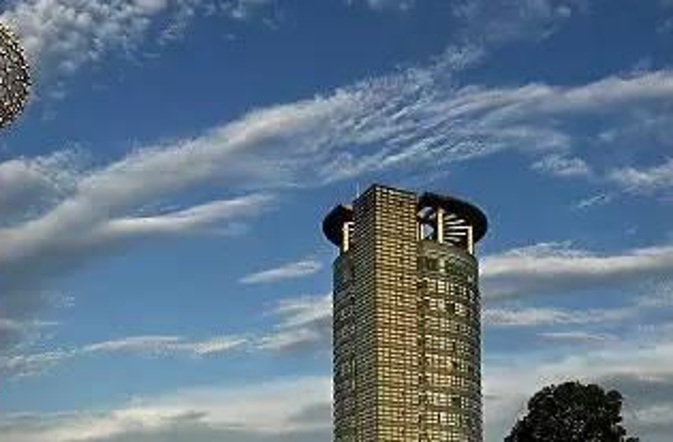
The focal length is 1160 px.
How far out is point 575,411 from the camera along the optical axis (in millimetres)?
68473

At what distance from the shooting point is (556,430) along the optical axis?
225ft

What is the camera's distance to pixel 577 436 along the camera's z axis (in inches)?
2686

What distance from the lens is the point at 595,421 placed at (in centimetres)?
6816

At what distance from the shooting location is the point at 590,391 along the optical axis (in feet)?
226

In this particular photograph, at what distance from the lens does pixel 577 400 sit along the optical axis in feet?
225

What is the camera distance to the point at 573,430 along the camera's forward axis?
6830cm

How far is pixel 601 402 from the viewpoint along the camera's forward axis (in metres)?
68.4
